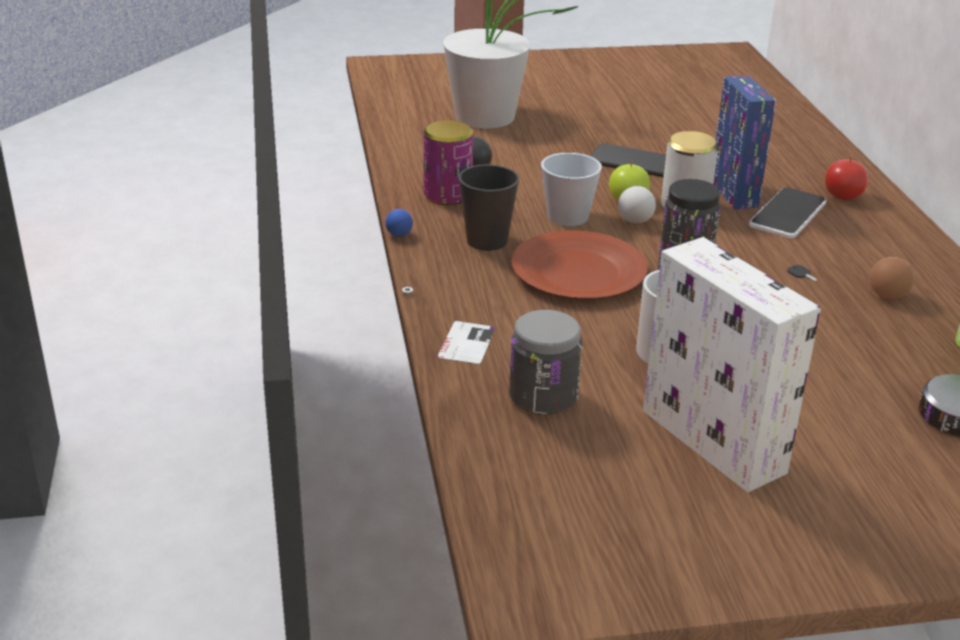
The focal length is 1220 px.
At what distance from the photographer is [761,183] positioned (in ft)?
6.08

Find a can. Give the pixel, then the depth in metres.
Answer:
(446, 160), 1.814 metres

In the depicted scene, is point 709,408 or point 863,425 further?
point 863,425

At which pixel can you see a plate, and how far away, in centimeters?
[579, 264], 170.5 centimeters

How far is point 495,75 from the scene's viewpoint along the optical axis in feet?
6.69

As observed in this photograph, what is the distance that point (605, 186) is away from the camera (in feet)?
6.32

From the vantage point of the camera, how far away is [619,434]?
54.53 inches

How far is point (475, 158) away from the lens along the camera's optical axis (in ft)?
6.29

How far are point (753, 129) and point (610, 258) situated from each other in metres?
0.30

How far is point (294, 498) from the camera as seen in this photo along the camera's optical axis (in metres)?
0.96

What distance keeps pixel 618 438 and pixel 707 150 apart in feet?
1.92

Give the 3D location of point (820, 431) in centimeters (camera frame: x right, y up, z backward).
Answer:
(38.9, -12.7, -139.8)

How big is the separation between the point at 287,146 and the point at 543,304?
2199mm

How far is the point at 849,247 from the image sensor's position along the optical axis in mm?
1773

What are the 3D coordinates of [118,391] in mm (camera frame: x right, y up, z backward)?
(-764, -151, -2588)

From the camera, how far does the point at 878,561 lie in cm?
121.9

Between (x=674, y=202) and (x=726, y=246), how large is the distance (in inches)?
8.08

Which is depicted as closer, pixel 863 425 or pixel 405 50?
pixel 863 425

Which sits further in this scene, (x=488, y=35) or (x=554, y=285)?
(x=488, y=35)
